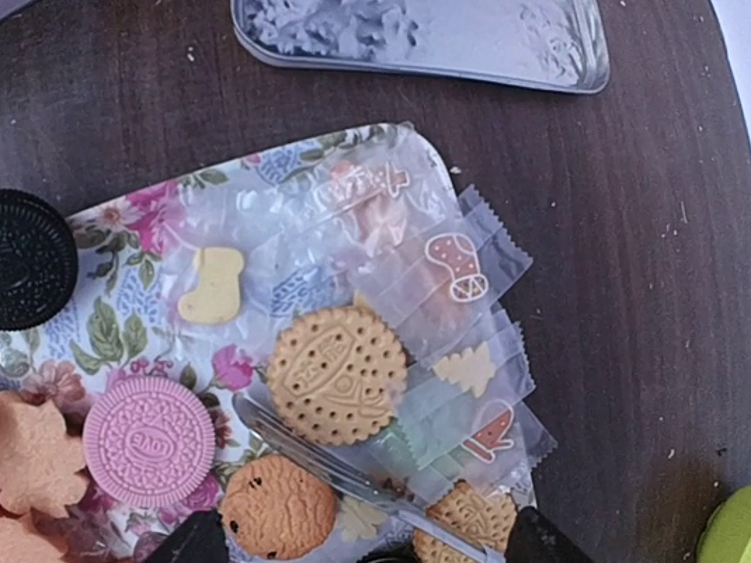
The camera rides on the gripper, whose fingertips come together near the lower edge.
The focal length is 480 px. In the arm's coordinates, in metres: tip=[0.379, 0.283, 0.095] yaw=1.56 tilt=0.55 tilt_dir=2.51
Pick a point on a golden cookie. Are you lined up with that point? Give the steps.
Golden cookie: at (277, 510)
Spot straight below the gripper: (304, 453)
Error right in the image ~ -0.010 m
Error up in the image ~ -0.023 m
Image right, in the arm's axes = (cos(yaw), sin(yaw)) = (cos(1.56), sin(1.56)) = (0.011, 1.000)
Image up, in the arm's axes = (-sin(yaw), cos(yaw)) = (-1.000, 0.011)
Move = error right * image right + error up * image up = -0.010 * (0.011, 1.000) + (-0.023) * (-1.000, 0.011) = (0.023, -0.010) m
Goal = tip + move = (0.379, 0.283) + (0.023, -0.010) = (0.402, 0.273) m
Distance to move = sqrt(0.023**2 + (-0.010)**2) = 0.025 m
Lined up (within 0.02 m)? 0.025 >= 0.02, so no
